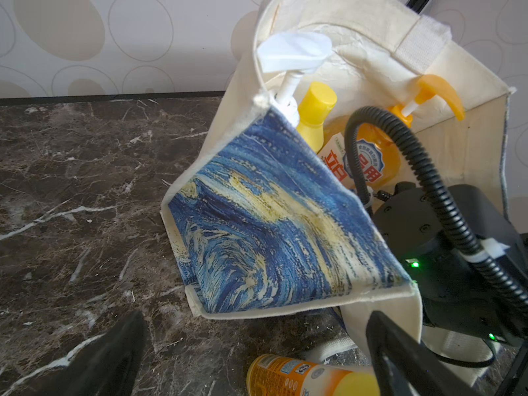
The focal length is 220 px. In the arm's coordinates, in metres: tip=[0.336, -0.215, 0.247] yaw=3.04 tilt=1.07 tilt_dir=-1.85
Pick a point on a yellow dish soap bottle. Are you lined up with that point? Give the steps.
Yellow dish soap bottle: at (318, 102)
Going straight down, the gripper lands at: (200, 340)
Error right in the image ≈ 0.054 m
Error up in the image ≈ 0.156 m
Image right, in the arm's axes = (cos(yaw), sin(yaw)) = (cos(3.04), sin(3.04)) = (-0.995, 0.101)
Image up, in the arm's axes = (-sin(yaw), cos(yaw)) = (-0.101, -0.995)
Move = error right · image right + error up · image up = 0.054 · (-0.995, 0.101) + 0.156 · (-0.101, -0.995) = (-0.069, -0.150) m
New position = tip + move = (0.336, -0.215) + (-0.069, -0.150) = (0.267, -0.365) m
Distance to move = √((-0.069)² + (-0.150)²) = 0.165 m
Lined up (within 0.02 m)? 0.165 ≥ 0.02, so no
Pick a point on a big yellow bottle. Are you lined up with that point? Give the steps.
Big yellow bottle: at (380, 155)
Going straight down, the gripper lands at: (200, 340)
Error right in the image ≈ 0.159 m
Error up in the image ≈ 0.164 m
Image right, in the arm's axes = (cos(yaw), sin(yaw)) = (cos(3.04), sin(3.04)) = (-0.995, 0.101)
Image up, in the arm's axes = (-sin(yaw), cos(yaw)) = (-0.101, -0.995)
Move = error right · image right + error up · image up = 0.159 · (-0.995, 0.101) + 0.164 · (-0.101, -0.995) = (-0.175, -0.147) m
New position = tip + move = (0.336, -0.215) + (-0.175, -0.147) = (0.161, -0.362) m
Distance to move = √((-0.175)² + (-0.147)²) = 0.229 m
Lined up (within 0.02 m)? 0.229 ≥ 0.02, so no
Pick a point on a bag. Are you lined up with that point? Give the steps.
Bag: at (279, 246)
Going straight down, the gripper lands at: (200, 340)
Error right in the image ≈ 0.031 m
Error up in the image ≈ 0.050 m
Image right, in the arm's axes = (cos(yaw), sin(yaw)) = (cos(3.04), sin(3.04)) = (-0.995, 0.101)
Image up, in the arm's axes = (-sin(yaw), cos(yaw)) = (-0.101, -0.995)
Move = error right · image right + error up · image up = 0.031 · (-0.995, 0.101) + 0.050 · (-0.101, -0.995) = (-0.036, -0.047) m
New position = tip + move = (0.336, -0.215) + (-0.036, -0.047) = (0.300, -0.262) m
Distance to move = √((-0.036)² + (-0.047)²) = 0.059 m
Lined up (within 0.02 m)? 0.059 ≥ 0.02, so no
